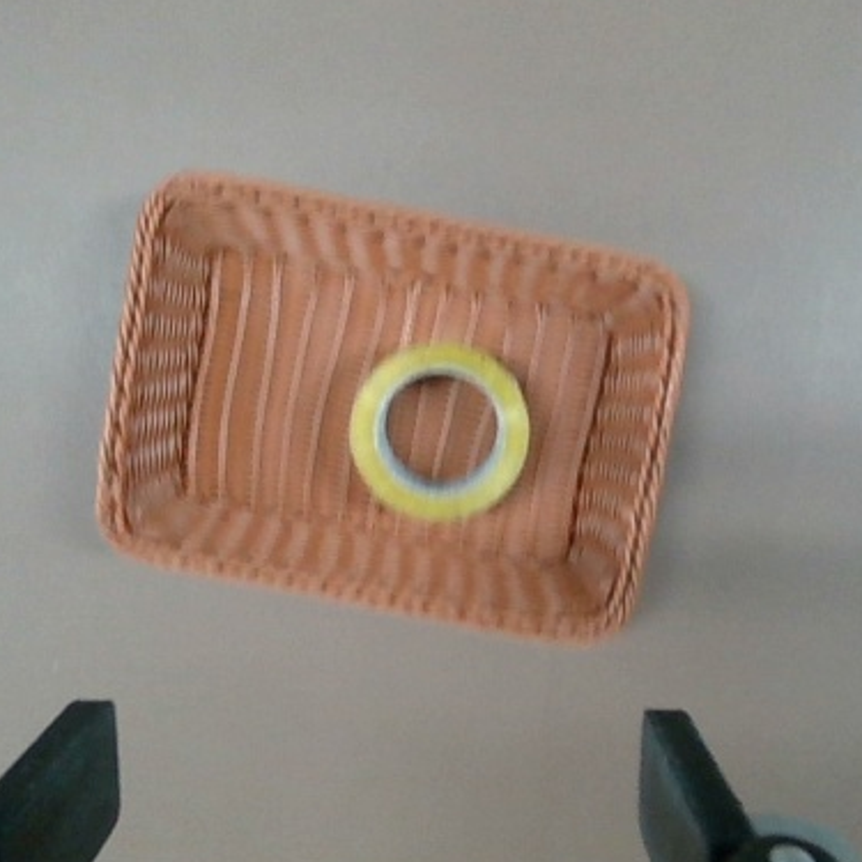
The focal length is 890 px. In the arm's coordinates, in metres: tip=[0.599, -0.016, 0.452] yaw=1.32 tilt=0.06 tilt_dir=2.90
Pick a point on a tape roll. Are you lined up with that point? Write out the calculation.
Tape roll: at (437, 502)
Where the gripper would land: (423, 496)
Offset right in the picture ≈ 0.009 m
Offset up in the picture ≈ -0.005 m
Picture right, in the arm's axes = (cos(yaw), sin(yaw)) = (cos(1.32), sin(1.32)) = (0.248, 0.969)
Picture up, in the arm's axes = (-sin(yaw), cos(yaw)) = (-0.969, 0.248)
Move = offset right × picture right + offset up × picture up = 0.009 × (0.248, 0.969) + (-0.005) × (-0.969, 0.248) = (0.007, 0.007) m
New position = tip + move = (0.599, -0.016) + (0.007, 0.007) = (0.606, -0.009) m
Length of the move = √(0.007² + 0.007²) = 0.010 m
Lined up (within 0.02 m)? 0.010 < 0.02, so yes
